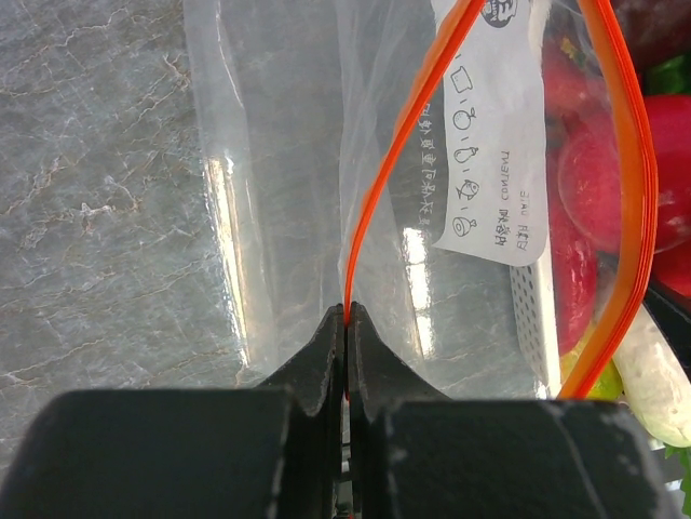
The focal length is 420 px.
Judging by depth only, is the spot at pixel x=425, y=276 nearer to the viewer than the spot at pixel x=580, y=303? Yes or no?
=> no
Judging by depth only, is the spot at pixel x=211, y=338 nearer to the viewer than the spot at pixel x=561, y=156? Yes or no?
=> no
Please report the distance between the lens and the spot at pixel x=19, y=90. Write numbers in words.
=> two hundred fifty-nine millimetres
